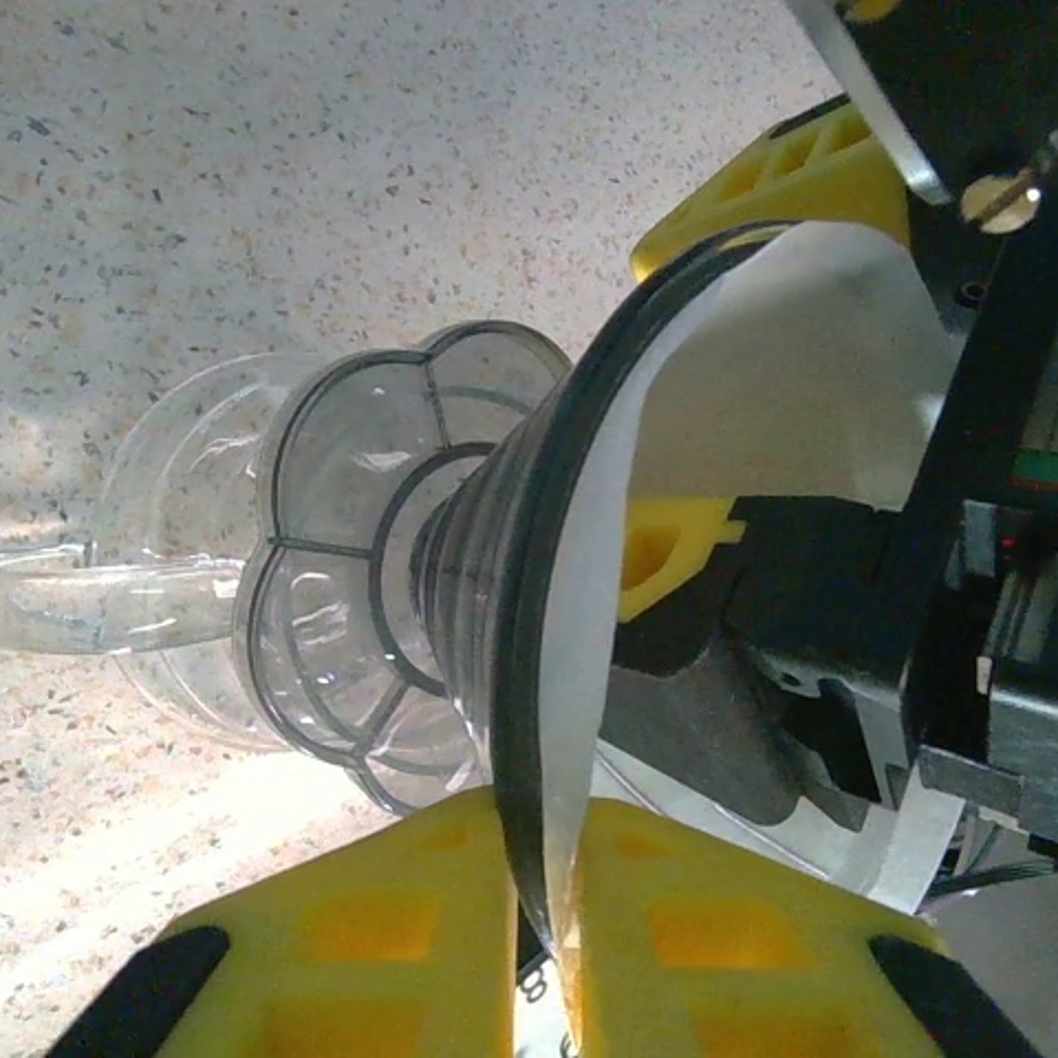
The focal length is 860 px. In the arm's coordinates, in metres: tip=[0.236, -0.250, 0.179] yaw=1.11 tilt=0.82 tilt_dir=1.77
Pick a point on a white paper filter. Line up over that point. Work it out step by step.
White paper filter: pixel (776, 375)
Spot straight below the gripper: (285, 723)
Gap right in the picture ≈ 0.041 m
Gap up in the picture ≈ 0.055 m
Picture right, in the arm's axes = (cos(yaw), sin(yaw)) = (cos(1.11), sin(1.11)) = (0.445, 0.896)
Picture up, in the arm's axes = (-sin(yaw), cos(yaw)) = (-0.896, 0.445)
Move = gap right × picture right + gap up × picture up = 0.041 × (0.445, 0.896) + 0.055 × (-0.896, 0.445) = (-0.031, 0.061) m
New position = tip + move = (0.236, -0.250) + (-0.031, 0.061) = (0.205, -0.189) m
Distance to move = √((-0.031)² + 0.061²) = 0.068 m
Lined up before moving (within 0.02 m)? 0.068 ≥ 0.02, so no
